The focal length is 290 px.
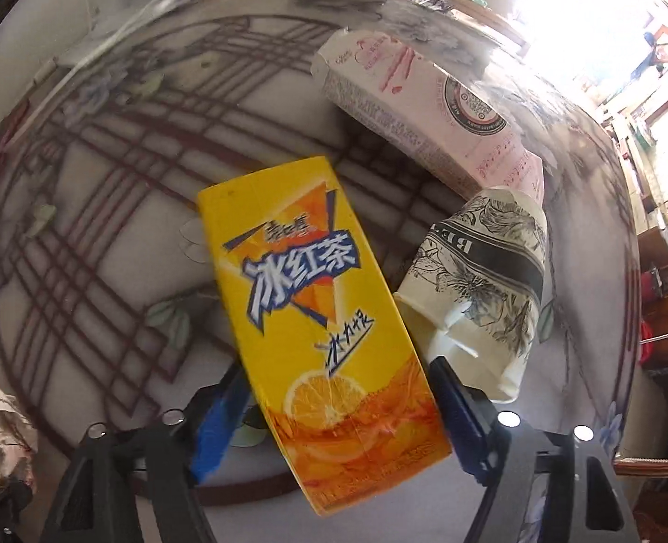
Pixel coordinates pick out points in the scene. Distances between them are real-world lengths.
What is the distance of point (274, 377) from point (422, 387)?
0.154 ft

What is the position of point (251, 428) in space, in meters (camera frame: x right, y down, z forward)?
(-0.036, 0.066, 0.105)

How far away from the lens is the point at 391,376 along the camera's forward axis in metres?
0.084

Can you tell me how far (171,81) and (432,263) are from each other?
0.232m

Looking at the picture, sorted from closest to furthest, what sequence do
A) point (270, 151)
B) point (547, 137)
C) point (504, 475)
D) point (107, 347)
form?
point (504, 475) → point (107, 347) → point (270, 151) → point (547, 137)

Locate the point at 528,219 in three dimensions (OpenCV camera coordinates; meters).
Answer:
(0.082, -0.023, 0.100)

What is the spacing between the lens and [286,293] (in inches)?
3.46

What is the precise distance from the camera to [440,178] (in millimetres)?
142

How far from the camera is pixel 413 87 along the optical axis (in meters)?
0.116

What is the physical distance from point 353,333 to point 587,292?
0.198m

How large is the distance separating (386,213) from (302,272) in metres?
0.073

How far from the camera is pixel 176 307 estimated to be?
0.383 ft

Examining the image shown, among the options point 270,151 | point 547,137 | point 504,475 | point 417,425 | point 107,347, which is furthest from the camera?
point 547,137

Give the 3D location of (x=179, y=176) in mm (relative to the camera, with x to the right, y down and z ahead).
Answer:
(-86, -54, 138)

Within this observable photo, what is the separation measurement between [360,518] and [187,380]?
0.102m

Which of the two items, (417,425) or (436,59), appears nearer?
(417,425)

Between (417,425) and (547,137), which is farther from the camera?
(547,137)

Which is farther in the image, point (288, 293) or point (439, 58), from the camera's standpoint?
point (439, 58)

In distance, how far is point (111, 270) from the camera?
117 millimetres

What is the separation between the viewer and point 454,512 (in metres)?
0.100

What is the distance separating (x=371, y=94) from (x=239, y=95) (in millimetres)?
98

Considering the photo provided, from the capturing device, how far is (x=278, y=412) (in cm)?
7.7

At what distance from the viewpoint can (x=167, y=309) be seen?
116mm
